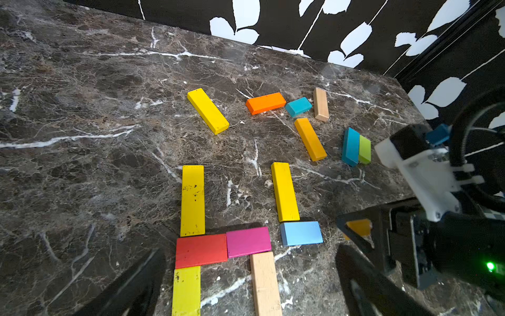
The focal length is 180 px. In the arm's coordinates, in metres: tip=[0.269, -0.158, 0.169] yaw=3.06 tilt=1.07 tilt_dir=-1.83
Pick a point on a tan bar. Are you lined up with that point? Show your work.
Tan bar: pixel (265, 284)
Where the gripper would land if it went straight down: (211, 265)
Gap right in the picture ~ 0.068 m
Gap up in the picture ~ -0.018 m
Picture right, in the arm's axes = (cos(yaw), sin(yaw)) = (cos(3.06), sin(3.06)) = (-0.997, 0.082)
Picture up, in the arm's axes = (-sin(yaw), cos(yaw)) = (-0.082, -0.997)
Move = gap right * picture right + gap up * picture up = 0.068 * (-0.997, 0.082) + (-0.018) * (-0.082, -0.997) = (-0.066, 0.024) m
Target = tip + move = (0.269, -0.158) + (-0.066, 0.024) = (0.203, -0.134) m
Length of the move = sqrt((-0.066)**2 + 0.024**2) = 0.070 m
Lined up (within 0.02 m)? 0.070 >= 0.02, so no
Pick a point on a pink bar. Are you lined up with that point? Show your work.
Pink bar: pixel (248, 242)
Where the gripper would land if it went straight down: (211, 265)
Gap right in the picture ~ 0.045 m
Gap up in the picture ~ 0.025 m
Picture right, in the arm's axes = (cos(yaw), sin(yaw)) = (cos(3.06), sin(3.06)) = (-0.997, 0.082)
Picture up, in the arm's axes = (-sin(yaw), cos(yaw)) = (-0.082, -0.997)
Move = gap right * picture right + gap up * picture up = 0.045 * (-0.997, 0.082) + 0.025 * (-0.082, -0.997) = (-0.047, -0.021) m
Target = tip + move = (0.269, -0.158) + (-0.047, -0.021) = (0.222, -0.179) m
Length of the move = sqrt((-0.047)**2 + (-0.021)**2) = 0.051 m
Lined up (within 0.02 m)? 0.051 >= 0.02, so no
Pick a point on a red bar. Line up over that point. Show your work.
Red bar: pixel (201, 250)
Where the gripper would land if it went straight down: (211, 265)
Gap right in the picture ~ -0.014 m
Gap up in the picture ~ 0.015 m
Picture right, in the arm's axes = (cos(yaw), sin(yaw)) = (cos(3.06), sin(3.06)) = (-0.997, 0.082)
Picture up, in the arm's axes = (-sin(yaw), cos(yaw)) = (-0.082, -0.997)
Move = gap right * picture right + gap up * picture up = -0.014 * (-0.997, 0.082) + 0.015 * (-0.082, -0.997) = (0.013, -0.016) m
Target = tip + move = (0.269, -0.158) + (0.013, -0.016) = (0.282, -0.174) m
Length of the move = sqrt(0.013**2 + (-0.016)**2) = 0.021 m
Lined up before the move (within 0.02 m)? 0.021 >= 0.02, so no
